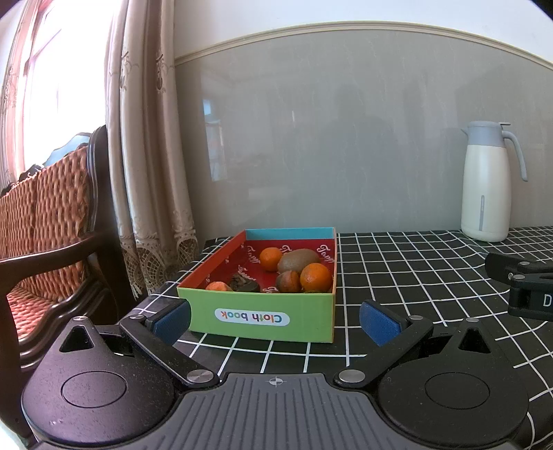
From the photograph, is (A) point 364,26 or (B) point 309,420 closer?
(B) point 309,420

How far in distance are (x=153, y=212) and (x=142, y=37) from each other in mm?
509

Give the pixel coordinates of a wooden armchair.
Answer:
[44, 235]

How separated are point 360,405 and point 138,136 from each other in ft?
2.242

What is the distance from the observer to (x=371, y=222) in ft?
2.011

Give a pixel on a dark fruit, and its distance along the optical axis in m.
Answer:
[245,284], 0.328 m

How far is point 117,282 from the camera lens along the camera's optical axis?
0.647 meters

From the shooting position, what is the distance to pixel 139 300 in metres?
0.647

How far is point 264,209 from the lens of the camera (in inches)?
26.48

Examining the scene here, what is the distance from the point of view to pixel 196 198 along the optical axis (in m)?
0.710

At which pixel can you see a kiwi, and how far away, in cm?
(297, 260), 35.7 cm

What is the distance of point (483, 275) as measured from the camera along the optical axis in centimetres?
31.8

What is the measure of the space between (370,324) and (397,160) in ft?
1.823

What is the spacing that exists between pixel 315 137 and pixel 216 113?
10.93 inches

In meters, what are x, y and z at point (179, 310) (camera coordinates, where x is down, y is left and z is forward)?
(0.035, 0.047, 0.115)

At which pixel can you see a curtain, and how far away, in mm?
[148, 156], 595 mm

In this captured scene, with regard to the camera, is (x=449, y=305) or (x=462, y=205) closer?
(x=449, y=305)

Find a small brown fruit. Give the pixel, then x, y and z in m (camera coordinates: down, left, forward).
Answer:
(289,281), at (0.055, -0.016, 0.332)

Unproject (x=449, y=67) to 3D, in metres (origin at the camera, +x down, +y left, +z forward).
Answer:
(-0.447, -0.451, 0.448)

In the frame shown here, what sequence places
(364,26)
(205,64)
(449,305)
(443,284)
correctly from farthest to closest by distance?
(205,64)
(364,26)
(443,284)
(449,305)

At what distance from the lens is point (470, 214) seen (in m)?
0.461

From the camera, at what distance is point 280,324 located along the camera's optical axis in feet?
0.785
